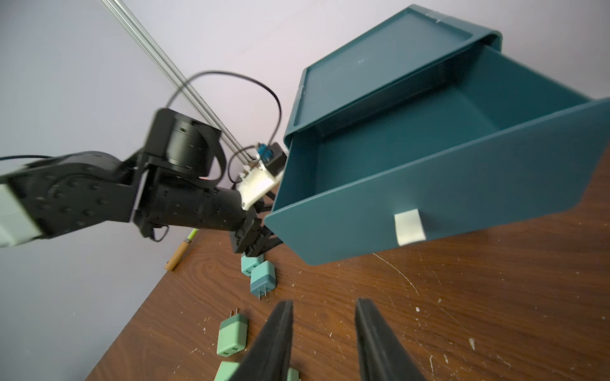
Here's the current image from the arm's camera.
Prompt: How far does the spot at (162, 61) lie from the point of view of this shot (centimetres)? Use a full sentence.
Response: Looking through the camera, the spot at (162, 61) is about 65.4 centimetres away.

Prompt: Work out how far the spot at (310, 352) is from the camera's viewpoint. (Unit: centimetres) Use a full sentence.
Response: In this image, the depth of the spot at (310, 352) is roughly 29.2 centimetres.

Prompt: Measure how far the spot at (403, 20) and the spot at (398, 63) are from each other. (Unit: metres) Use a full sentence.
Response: distance from the spot at (403, 20) to the spot at (398, 63) is roughly 0.153 metres

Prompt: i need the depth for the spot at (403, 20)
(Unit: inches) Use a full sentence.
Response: The camera sees the spot at (403, 20) at a depth of 11.8 inches.

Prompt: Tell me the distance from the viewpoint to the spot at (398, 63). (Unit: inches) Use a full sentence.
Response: The estimated depth of the spot at (398, 63) from the camera is 8.0 inches.

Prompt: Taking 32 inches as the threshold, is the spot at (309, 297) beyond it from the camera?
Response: Nope.

